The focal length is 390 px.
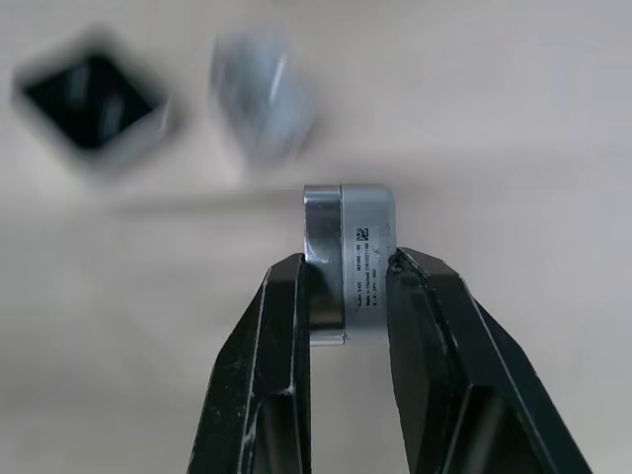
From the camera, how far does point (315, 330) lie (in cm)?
9.4

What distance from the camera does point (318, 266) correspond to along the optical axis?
9.4 centimetres

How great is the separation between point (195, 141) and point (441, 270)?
125 millimetres

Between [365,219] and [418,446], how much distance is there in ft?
0.163

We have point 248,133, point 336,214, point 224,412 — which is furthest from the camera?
point 248,133

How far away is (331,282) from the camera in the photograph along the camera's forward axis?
0.308 feet

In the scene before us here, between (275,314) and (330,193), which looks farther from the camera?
(330,193)

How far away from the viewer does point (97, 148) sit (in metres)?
0.141

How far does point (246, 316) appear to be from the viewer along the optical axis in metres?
0.070

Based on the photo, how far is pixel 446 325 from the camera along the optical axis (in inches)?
2.50

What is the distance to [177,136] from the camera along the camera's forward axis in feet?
0.545

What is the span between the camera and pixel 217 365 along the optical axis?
0.207 feet

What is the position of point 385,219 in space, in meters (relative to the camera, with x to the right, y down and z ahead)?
(0.018, -0.004, 0.095)

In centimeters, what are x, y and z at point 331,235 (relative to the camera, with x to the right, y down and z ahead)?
(0.5, 0.0, 9.5)

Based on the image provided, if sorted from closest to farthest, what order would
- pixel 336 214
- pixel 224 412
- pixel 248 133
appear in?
pixel 224 412 < pixel 336 214 < pixel 248 133

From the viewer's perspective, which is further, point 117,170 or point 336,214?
point 117,170

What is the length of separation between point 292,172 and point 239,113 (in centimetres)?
3.7

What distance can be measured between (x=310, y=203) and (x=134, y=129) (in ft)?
0.290

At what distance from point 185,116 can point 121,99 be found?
28 millimetres

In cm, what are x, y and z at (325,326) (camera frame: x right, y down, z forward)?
(0.3, 2.2, 9.3)

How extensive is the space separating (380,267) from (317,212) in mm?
20

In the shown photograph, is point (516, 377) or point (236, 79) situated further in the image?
point (236, 79)

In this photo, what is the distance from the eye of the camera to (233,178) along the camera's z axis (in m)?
0.167
